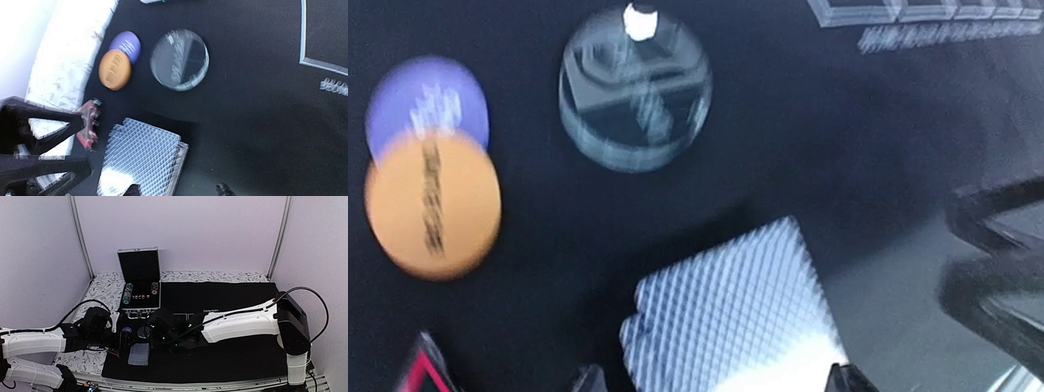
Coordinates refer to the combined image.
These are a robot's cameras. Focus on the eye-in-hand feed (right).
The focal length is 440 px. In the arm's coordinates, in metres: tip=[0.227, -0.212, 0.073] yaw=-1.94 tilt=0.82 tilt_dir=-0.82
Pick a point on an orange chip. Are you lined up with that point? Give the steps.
Orange chip: pixel (433, 202)
Going straight down, the gripper lands at: (665, 359)
Offset right in the image ≈ -0.078 m
Offset up in the image ≈ 0.047 m
Image right, in the arm's axes = (cos(yaw), sin(yaw)) = (cos(-1.94), sin(-1.94)) = (-0.361, -0.933)
Image up, in the arm's axes = (-sin(yaw), cos(yaw)) = (0.933, -0.361)
Move = offset right * image right + offset up * image up = -0.078 * (-0.361, -0.933) + 0.047 * (0.933, -0.361) = (0.072, 0.056) m
Target = tip + move = (0.227, -0.212) + (0.072, 0.056) = (0.299, -0.156) m
Distance to move = sqrt(0.072^2 + 0.056^2) = 0.091 m
Lined up (within 0.02 m)? 0.091 >= 0.02, so no
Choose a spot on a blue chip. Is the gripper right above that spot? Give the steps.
Blue chip: pixel (425, 95)
Going straight down, the gripper lands at: (665, 359)
Offset right in the image ≈ -0.089 m
Offset up in the image ≈ 0.086 m
Image right, in the arm's axes = (cos(yaw), sin(yaw)) = (cos(-1.94), sin(-1.94)) = (-0.361, -0.933)
Image up, in the arm's axes = (-sin(yaw), cos(yaw)) = (0.933, -0.361)
Move = offset right * image right + offset up * image up = -0.089 * (-0.361, -0.933) + 0.086 * (0.933, -0.361) = (0.112, 0.052) m
Target = tip + move = (0.227, -0.212) + (0.112, 0.052) = (0.339, -0.160) m
Distance to move = sqrt(0.112^2 + 0.052^2) = 0.123 m
Lined up (within 0.02 m)? 0.123 >= 0.02, so no
